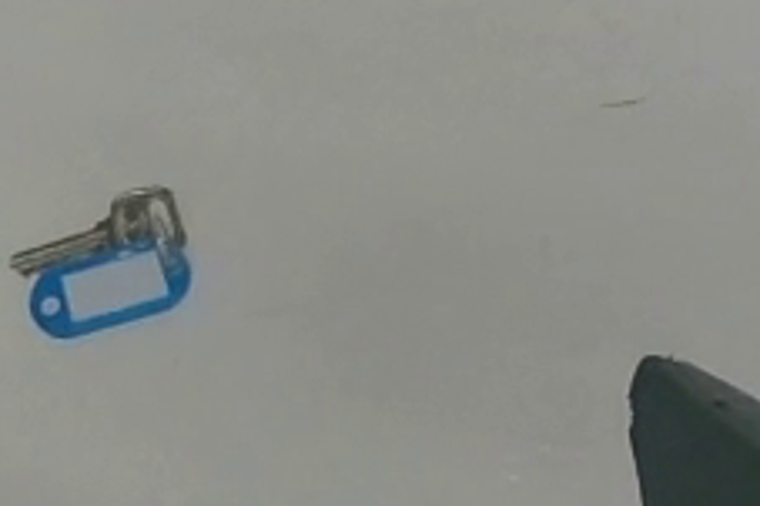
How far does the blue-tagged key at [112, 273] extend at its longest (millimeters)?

49 mm

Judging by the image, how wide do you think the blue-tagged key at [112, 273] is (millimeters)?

30 mm

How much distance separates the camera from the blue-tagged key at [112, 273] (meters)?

0.389 m

